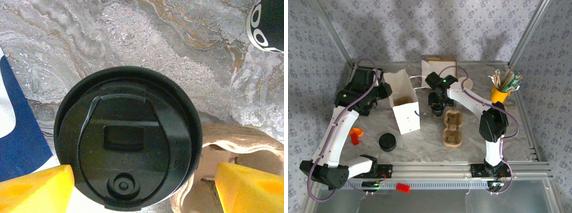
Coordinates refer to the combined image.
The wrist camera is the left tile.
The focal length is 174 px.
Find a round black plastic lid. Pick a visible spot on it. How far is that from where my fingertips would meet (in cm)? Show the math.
Where the fingertips would meet: pixel (144, 172), depth ≈ 9.3 cm
Round black plastic lid: pixel (126, 137), depth ≈ 8.7 cm
Forward = object depth − fingertip depth = 8.7 − 9.3 = -0.6 cm
Right of the fingertips ≈ -0.9 cm
Down from the fingertips ≈ -2.0 cm
Straight-line distance = √(forward² + right² + down²) = √((-0.6)² + (-0.9)² + (-2.0)²) = 2.3 cm
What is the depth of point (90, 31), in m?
0.195
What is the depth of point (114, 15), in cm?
19.0
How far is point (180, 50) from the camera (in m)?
0.195
